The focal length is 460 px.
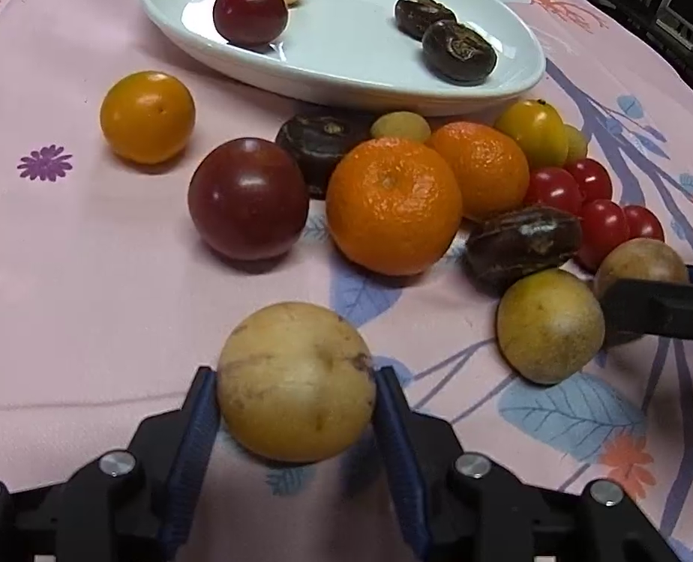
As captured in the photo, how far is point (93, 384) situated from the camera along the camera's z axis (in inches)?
4.59

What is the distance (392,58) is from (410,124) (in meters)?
0.092

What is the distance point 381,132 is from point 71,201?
12.8cm

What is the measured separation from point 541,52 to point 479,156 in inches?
5.90

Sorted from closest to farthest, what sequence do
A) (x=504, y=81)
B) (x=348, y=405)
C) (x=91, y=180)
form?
(x=348, y=405) → (x=91, y=180) → (x=504, y=81)

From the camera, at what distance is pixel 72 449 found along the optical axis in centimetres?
10.4

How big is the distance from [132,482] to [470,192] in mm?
144

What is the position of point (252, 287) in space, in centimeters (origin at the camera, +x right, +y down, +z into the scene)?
(-3.1, 0.2, 14.9)

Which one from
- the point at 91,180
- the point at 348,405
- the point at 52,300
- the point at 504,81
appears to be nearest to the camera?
the point at 348,405

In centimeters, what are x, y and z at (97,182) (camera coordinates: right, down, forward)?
(-9.7, -3.9, 16.0)

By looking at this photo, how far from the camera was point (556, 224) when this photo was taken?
0.146 m

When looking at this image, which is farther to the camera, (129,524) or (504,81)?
(504,81)

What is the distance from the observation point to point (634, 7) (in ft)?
3.219

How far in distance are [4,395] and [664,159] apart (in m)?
0.403

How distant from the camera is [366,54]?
0.247 meters

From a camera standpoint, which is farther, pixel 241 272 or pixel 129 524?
pixel 241 272

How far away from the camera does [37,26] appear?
0.217 metres

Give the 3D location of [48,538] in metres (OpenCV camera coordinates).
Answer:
(-0.049, 0.045, 0.057)

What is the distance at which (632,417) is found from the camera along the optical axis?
150 mm

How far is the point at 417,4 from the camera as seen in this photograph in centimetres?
26.1

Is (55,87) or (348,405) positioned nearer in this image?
(348,405)

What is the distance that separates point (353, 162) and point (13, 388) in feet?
0.423

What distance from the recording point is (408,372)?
0.143 meters
